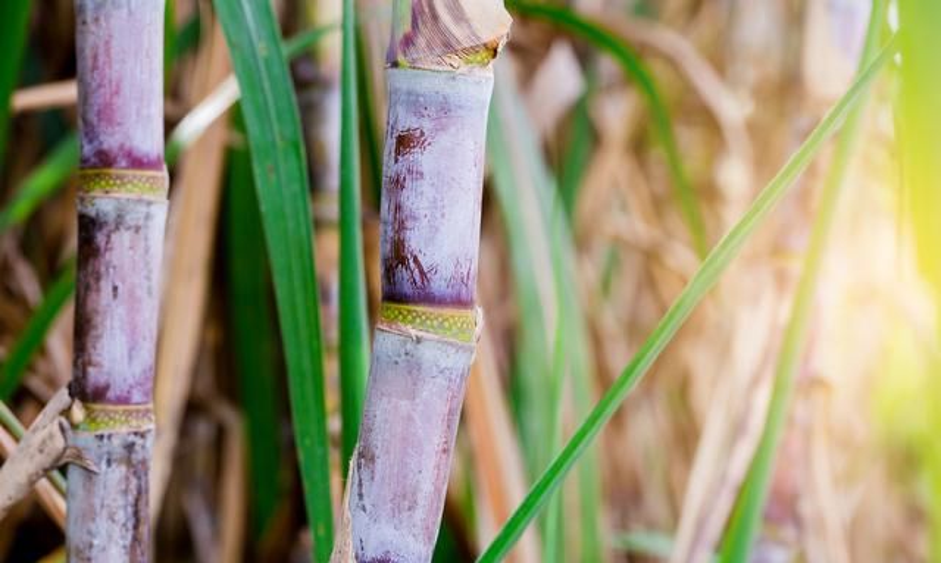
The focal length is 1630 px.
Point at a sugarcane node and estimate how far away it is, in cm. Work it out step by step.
Pixel: (430, 322)
Endpoints: (380, 316), (477, 327)
Span in pixels = √((477 − 380)² + (327 − 316)²) = 98 px
True span ≈ 3.5 cm
Distance = focal length × true span ÷ span in pixels = 1630 × 3.5 ÷ 98 = 58.2 cm
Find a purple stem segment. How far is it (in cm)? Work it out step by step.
Pixel: (434, 187)
Endpoints: (428, 302), (437, 72)
Span in pixels = √((437 − 428)² + (302 − 72)²) = 230 px
True span ≈ 8.1 cm
Distance = focal length × true span ÷ span in pixels = 1630 × 8.1 ÷ 230 = 57.4 cm
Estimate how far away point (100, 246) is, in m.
0.647
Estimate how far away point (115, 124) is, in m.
0.642
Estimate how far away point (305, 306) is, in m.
0.728
